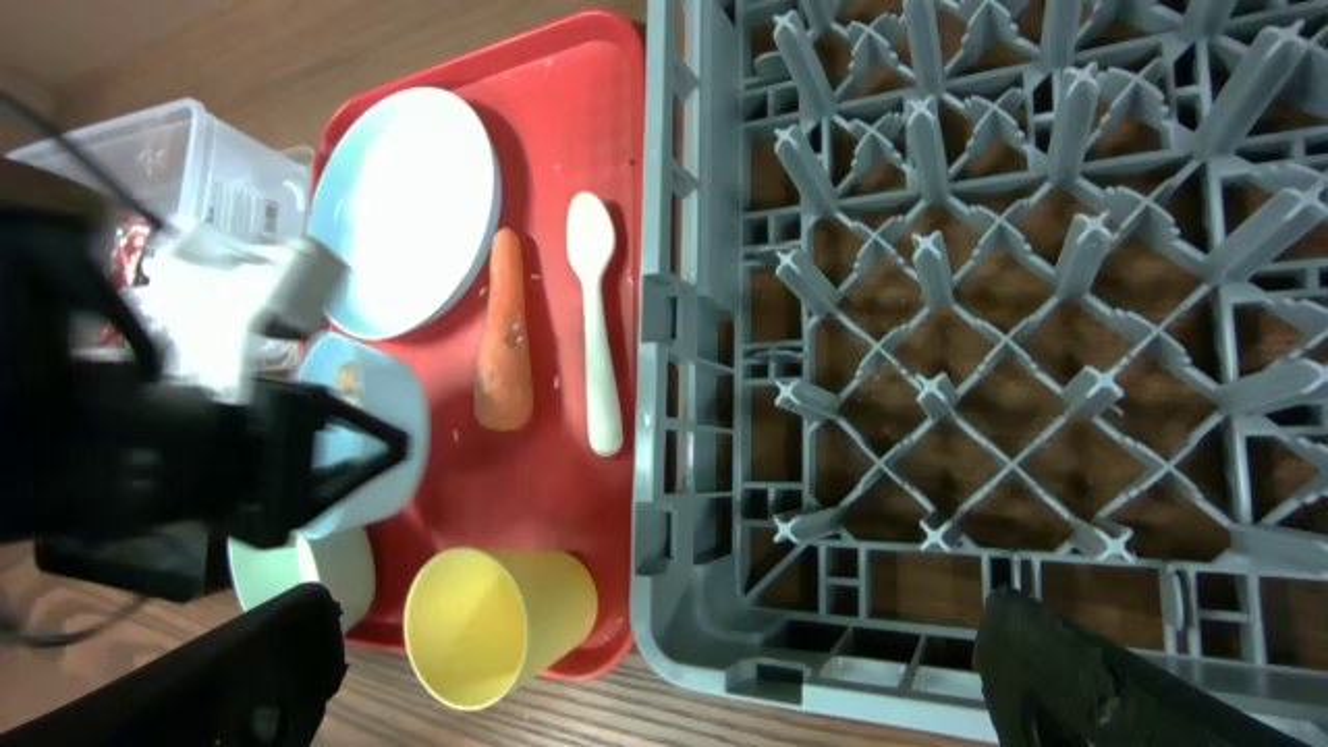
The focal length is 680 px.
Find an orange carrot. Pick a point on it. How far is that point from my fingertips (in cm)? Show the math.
Where the fingertips would meet: pixel (656, 620), depth ~ 9.5 cm
Orange carrot: pixel (503, 330), depth ~ 40.7 cm
Ahead = object depth - fingertip depth = 40.7 - 9.5 = 31.2 cm
Right of the fingertips ~ -9.3 cm
Down from the fingertips ~ -6.0 cm
Straight-line distance = sqrt(ahead**2 + right**2 + down**2) = sqrt(31.2**2 + (-9.3)**2 + (-6.0)**2) = 33.1 cm
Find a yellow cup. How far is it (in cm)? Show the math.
Location: (499, 619)
Edge pixels: (403, 629), (592, 629)
Span in the image = 592 - 403 = 189 px
Real span ~ 9.8 cm
Depth = focal length * real span / span in the image = 680 * 9.8 / 189 = 35.3 cm
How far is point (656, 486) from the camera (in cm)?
27.5
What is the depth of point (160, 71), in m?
0.70
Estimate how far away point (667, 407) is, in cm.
30.7
